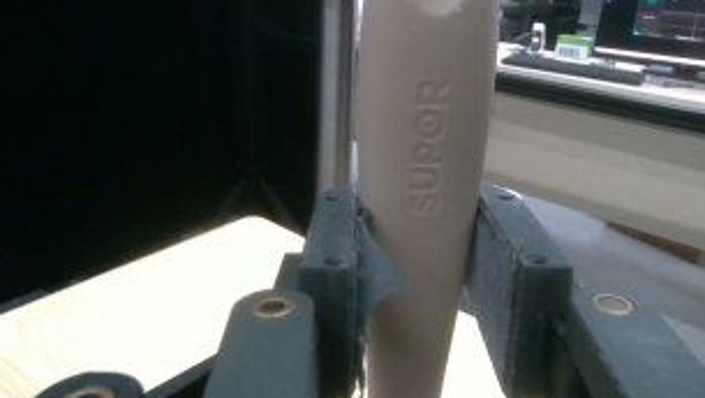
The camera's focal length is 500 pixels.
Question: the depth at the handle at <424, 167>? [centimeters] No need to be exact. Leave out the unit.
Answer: 9

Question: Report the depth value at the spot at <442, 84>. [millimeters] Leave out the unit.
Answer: 81

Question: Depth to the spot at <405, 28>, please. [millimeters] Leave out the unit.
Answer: 79

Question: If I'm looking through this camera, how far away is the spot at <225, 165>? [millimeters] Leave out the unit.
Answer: 1685

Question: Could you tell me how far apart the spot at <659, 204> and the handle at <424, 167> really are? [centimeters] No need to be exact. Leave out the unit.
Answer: 162

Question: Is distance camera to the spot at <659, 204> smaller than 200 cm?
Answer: Yes.

